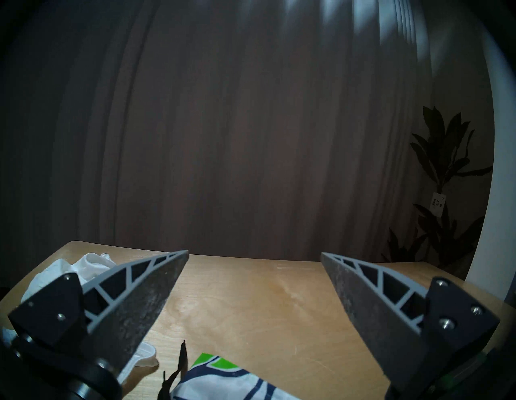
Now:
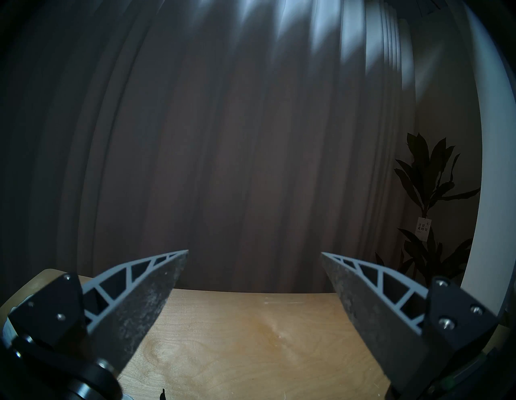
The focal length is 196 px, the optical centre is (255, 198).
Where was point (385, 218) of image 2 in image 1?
[400, 193]
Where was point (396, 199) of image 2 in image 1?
[412, 174]
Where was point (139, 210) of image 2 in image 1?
[158, 187]
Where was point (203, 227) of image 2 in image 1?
[219, 203]
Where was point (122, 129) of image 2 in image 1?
[136, 109]
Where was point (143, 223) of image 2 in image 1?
[161, 200]
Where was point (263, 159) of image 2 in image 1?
[275, 133]
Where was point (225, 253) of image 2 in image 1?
[240, 227]
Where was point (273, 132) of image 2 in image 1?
[286, 106]
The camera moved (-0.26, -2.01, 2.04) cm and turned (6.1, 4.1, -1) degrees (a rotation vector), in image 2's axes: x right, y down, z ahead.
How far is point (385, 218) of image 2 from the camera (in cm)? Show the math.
Match in image 1: (400, 193)
Lens distortion: too large to triangulate
Estimated depth ≈ 127.3 cm
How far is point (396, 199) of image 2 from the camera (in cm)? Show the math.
Match in image 1: (412, 174)
Lens distortion: too large to triangulate
Estimated depth ≈ 129.6 cm
